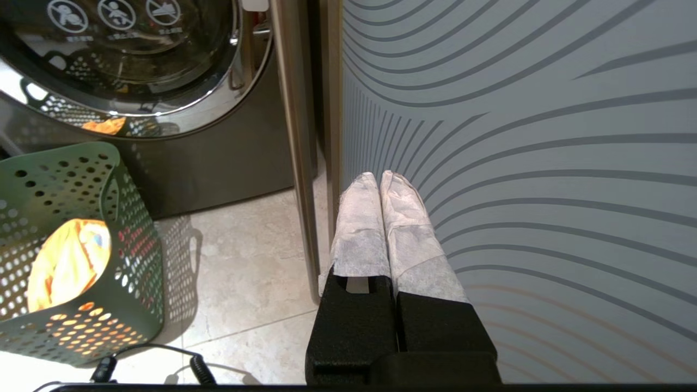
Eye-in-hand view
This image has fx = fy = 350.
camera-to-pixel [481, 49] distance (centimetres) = 18
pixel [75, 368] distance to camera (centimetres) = 72
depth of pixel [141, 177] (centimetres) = 83
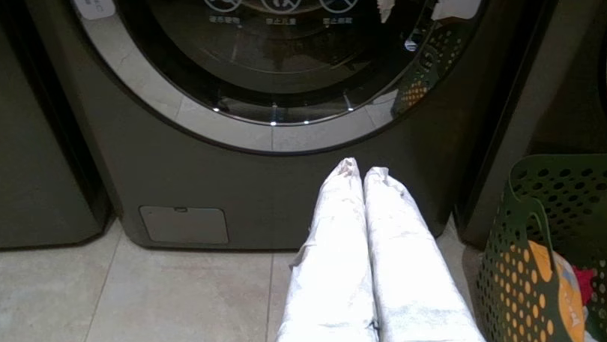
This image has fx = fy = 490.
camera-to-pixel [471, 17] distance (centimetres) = 64
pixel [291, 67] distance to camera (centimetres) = 70
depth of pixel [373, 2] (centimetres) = 63
